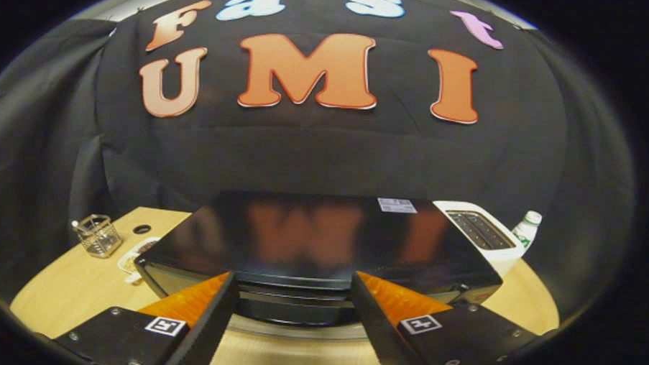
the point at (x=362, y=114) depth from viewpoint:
52.5 centimeters
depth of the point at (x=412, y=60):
46.5 centimeters
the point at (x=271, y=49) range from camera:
46.2 centimeters
